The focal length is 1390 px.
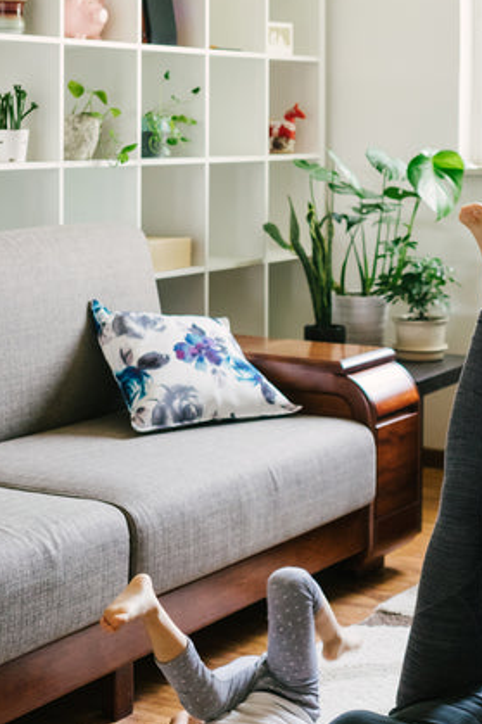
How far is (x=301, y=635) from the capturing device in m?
2.38

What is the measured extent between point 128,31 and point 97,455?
156 cm

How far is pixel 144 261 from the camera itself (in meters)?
3.60

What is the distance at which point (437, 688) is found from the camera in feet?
7.09

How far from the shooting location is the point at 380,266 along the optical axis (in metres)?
4.93

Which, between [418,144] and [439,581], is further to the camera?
[418,144]

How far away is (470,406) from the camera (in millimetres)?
2234

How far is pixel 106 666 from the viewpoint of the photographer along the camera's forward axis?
2590mm

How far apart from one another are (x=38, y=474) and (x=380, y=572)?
1.15m

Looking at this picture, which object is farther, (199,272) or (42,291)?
(199,272)

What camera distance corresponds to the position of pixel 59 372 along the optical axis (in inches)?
127

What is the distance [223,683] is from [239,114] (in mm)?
2707

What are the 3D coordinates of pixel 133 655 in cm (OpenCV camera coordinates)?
(-21, 56, 266)

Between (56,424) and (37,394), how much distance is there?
11 centimetres

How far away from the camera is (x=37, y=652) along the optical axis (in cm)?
242

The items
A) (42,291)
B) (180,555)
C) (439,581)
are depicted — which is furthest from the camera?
(42,291)

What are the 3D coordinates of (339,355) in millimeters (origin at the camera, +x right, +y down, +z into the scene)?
(249, -17, 3521)

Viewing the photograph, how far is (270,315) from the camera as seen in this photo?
198 inches

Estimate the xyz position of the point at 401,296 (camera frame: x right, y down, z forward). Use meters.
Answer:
(0.51, -0.21, 4.44)

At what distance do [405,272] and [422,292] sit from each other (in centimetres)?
11

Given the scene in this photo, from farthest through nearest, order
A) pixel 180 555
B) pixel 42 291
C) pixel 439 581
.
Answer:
pixel 42 291, pixel 180 555, pixel 439 581

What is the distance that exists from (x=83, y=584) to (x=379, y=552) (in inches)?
47.1
